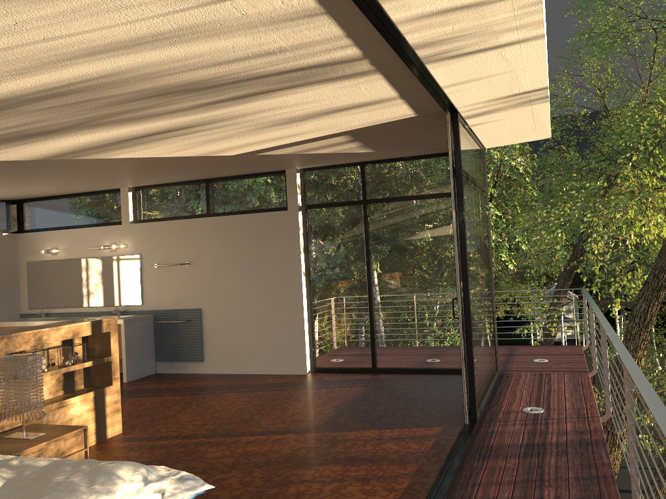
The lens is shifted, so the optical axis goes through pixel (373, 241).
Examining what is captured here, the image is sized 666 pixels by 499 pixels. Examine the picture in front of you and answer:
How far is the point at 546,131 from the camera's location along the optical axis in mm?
6355

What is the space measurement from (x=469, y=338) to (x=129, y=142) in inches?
113

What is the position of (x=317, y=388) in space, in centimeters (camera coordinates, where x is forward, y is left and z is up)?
(607, 59, -156)

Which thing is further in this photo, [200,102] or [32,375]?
[32,375]

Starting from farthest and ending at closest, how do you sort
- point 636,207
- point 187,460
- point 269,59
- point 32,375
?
point 636,207 → point 187,460 → point 32,375 → point 269,59

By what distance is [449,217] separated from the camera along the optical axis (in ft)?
21.2

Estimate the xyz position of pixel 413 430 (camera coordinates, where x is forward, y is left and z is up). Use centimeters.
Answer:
(445, -31, -147)

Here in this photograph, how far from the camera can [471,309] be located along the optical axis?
4662 millimetres

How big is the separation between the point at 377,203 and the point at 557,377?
2731 mm

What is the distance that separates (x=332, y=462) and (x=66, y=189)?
16.9 feet

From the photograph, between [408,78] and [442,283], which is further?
[442,283]

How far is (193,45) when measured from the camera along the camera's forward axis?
262 centimetres

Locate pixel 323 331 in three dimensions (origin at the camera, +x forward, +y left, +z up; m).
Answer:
(6.91, 0.60, -1.08)

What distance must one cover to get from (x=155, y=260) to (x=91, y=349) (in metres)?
2.81

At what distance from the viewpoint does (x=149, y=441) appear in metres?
4.55

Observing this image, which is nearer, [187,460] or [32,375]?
[32,375]

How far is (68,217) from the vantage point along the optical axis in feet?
26.5

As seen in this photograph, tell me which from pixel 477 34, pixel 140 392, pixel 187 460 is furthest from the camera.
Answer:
pixel 140 392

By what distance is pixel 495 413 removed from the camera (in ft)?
15.6

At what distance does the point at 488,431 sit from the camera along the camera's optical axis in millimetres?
4298

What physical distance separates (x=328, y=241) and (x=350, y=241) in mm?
291

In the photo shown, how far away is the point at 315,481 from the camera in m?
3.53

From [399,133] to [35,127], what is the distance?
9.17ft
